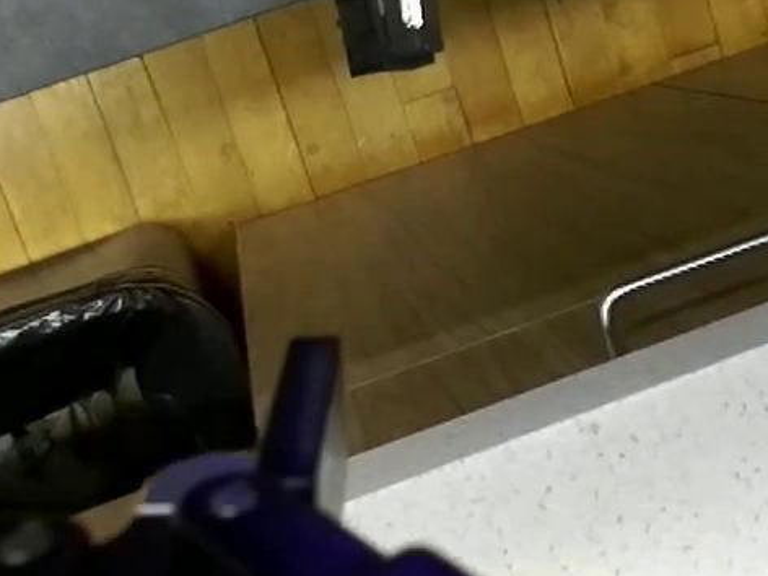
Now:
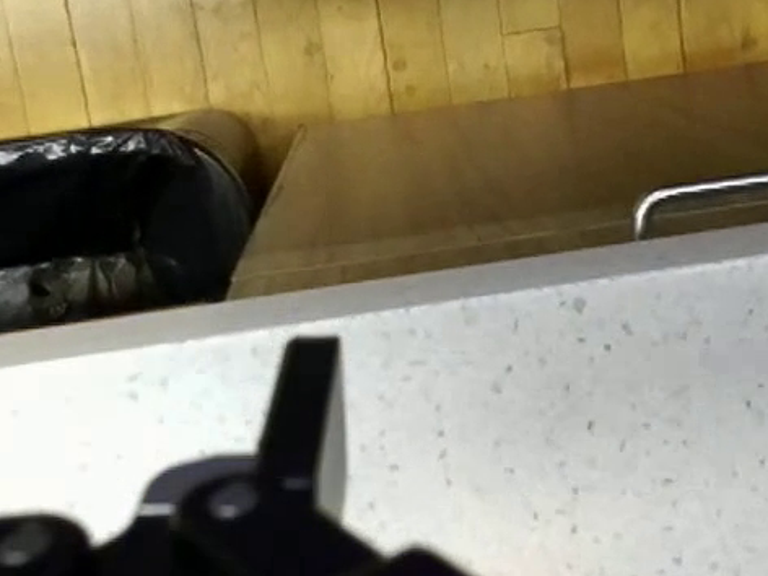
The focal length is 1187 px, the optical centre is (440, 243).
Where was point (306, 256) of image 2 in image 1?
hidden
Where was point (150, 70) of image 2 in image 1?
[77, 198]
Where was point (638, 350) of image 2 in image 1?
[646, 452]
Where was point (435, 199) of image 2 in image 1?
[402, 301]
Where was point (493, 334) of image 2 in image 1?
[532, 464]
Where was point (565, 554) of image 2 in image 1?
out of view
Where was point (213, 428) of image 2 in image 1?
out of view
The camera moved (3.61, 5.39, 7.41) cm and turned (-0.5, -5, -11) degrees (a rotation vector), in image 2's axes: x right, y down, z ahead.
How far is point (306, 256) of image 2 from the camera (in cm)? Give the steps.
Match in image 1: hidden, so can't triangulate
Depth: about 54.4 cm
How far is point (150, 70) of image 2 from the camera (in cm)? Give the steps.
Match in image 1: (77, 198)
Lens distortion: small
With the camera's turn undone = (77, 198) rotated by (0.5, 5, 11) degrees = (203, 132)
Shift in y = 132 - 70 = 62 px
Pixels from centre = 132 - 243 = -111 px
Depth = (focal length * move down - pixels from centre * move ahead) / shift = (1187 * 5.39 - (-111) * 7.41) / 62 = (6397.93 - (-822.51)) / 62 = 7220.44 / 62 = 116.5 cm
